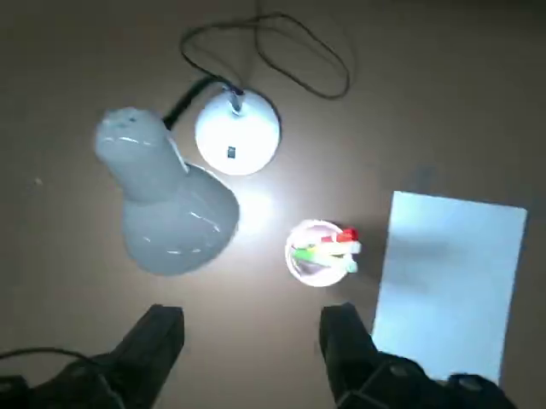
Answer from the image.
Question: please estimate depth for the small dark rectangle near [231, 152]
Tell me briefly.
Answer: Somewhere near 0.516 m.

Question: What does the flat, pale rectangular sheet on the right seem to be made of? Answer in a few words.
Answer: It looks like paper

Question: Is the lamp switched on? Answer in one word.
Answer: Yes

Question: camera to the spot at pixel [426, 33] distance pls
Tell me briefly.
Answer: Estimated at 0.531 m.

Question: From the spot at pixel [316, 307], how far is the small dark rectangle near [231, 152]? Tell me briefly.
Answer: Estimated: 0.289 m.

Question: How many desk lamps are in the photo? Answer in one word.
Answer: One

